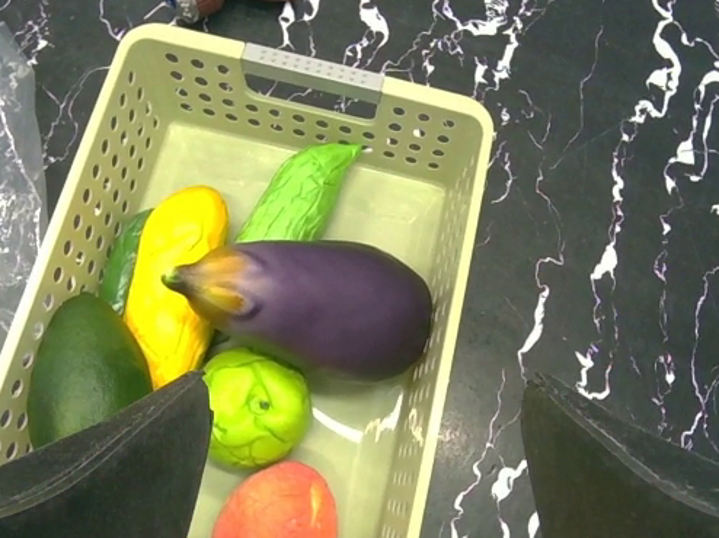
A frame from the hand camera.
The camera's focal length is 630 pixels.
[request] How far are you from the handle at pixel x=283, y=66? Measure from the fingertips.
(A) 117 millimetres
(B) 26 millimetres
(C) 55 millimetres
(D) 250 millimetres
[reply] D
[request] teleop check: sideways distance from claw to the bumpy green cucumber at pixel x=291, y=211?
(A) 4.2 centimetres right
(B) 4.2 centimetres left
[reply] B
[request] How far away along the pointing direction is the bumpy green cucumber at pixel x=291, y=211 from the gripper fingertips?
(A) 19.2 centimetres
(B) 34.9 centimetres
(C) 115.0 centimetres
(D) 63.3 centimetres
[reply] A
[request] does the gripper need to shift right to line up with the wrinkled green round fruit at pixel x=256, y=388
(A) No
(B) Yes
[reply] A
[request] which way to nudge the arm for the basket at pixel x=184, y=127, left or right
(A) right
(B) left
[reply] B
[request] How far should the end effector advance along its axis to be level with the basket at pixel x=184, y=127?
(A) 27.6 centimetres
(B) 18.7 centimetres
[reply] A
